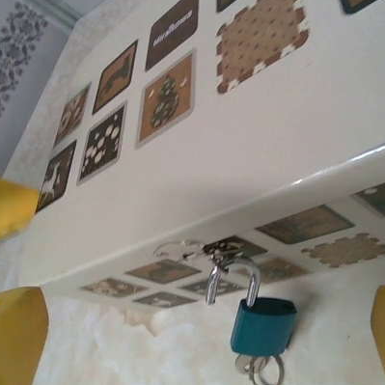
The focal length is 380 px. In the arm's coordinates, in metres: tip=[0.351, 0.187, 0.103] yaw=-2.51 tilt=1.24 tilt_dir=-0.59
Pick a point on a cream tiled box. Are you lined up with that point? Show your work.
Cream tiled box: pixel (285, 110)
Spot straight below the gripper: (373, 354)
Offset right in the image ~ 0.027 m (as if seen from straight overhead; perspective puts the point's pixel left of the landing spot)
Offset up in the image ~ 0.054 m
Image right, in the arm's axes = (cos(yaw), sin(yaw)) = (cos(-2.51), sin(-2.51)) = (-0.807, -0.590)
Image up, in the arm's axes = (-sin(yaw), cos(yaw)) = (0.590, -0.807)
Move = offset right * image right + offset up * image up = 0.027 * (-0.807, -0.590) + 0.054 * (0.590, -0.807) = (0.010, -0.060) m
New position = tip + move = (0.351, 0.187) + (0.010, -0.060) = (0.361, 0.127) m
Length of the move = sqrt(0.010**2 + (-0.060)**2) = 0.061 m
Lined up (within 0.02 m)? 0.061 >= 0.02, so no
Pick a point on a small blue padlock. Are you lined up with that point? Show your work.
Small blue padlock: pixel (263, 324)
Spot straight below the gripper: (373, 354)
Offset right in the image ~ -0.032 m
Offset up in the image ~ 0.012 m
Image right, in the arm's axes = (cos(yaw), sin(yaw)) = (cos(-2.51), sin(-2.51)) = (-0.807, -0.590)
Image up, in the arm's axes = (-sin(yaw), cos(yaw)) = (0.590, -0.807)
Move = offset right * image right + offset up * image up = -0.032 * (-0.807, -0.590) + 0.012 * (0.590, -0.807) = (0.033, 0.009) m
New position = tip + move = (0.351, 0.187) + (0.033, 0.009) = (0.384, 0.196) m
Length of the move = sqrt(0.033**2 + 0.009**2) = 0.034 m
Lined up (within 0.02 m)? 0.034 >= 0.02, so no
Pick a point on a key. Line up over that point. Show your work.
Key: pixel (256, 371)
Spot straight below the gripper: (373, 354)
Offset right in the image ~ -0.057 m
Offset up in the image ~ 0.000 m
Image right, in the arm's axes = (cos(yaw), sin(yaw)) = (cos(-2.51), sin(-2.51)) = (-0.807, -0.590)
Image up, in the arm's axes = (-sin(yaw), cos(yaw)) = (0.590, -0.807)
Move = offset right * image right + offset up * image up = -0.057 * (-0.807, -0.590) + 0.000 * (0.590, -0.807) = (0.046, 0.034) m
New position = tip + move = (0.351, 0.187) + (0.046, 0.034) = (0.397, 0.221) m
Length of the move = sqrt(0.046**2 + 0.034**2) = 0.057 m
Already lined up (within 0.02 m)? 0.057 >= 0.02, so no
